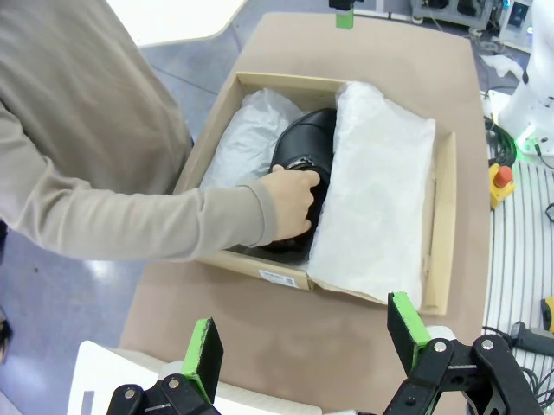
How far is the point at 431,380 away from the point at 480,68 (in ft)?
7.32

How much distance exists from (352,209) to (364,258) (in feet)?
0.23

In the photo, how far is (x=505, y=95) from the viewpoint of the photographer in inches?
28.12

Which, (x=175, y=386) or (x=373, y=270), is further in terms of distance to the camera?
(x=373, y=270)

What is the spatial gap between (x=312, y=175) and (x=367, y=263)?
140 mm

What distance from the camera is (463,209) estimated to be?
495mm

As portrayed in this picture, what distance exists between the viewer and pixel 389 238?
439mm

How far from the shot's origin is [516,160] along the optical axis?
64.2 centimetres

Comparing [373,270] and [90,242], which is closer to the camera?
[90,242]

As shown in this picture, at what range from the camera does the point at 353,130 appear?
0.45 m

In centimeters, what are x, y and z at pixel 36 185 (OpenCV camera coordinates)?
(-28.5, -3.2, 29.5)

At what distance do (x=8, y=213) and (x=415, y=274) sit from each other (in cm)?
57.6

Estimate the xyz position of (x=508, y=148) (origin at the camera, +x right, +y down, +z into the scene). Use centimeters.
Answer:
(57.9, -16.1, 62.8)

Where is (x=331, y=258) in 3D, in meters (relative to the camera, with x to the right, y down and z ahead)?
(0.067, 0.058, 0.387)

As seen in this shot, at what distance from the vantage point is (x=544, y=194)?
0.60m

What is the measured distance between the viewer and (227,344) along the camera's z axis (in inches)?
18.62

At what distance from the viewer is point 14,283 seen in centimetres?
174.9

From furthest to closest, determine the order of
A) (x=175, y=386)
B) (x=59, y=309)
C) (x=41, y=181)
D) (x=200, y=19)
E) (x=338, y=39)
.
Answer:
(x=59, y=309) → (x=200, y=19) → (x=338, y=39) → (x=41, y=181) → (x=175, y=386)

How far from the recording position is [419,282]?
442 mm

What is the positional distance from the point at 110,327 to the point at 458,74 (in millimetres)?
1915

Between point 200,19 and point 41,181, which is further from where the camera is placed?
point 200,19

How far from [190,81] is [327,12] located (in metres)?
1.20

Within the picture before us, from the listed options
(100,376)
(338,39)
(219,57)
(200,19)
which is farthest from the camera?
(219,57)
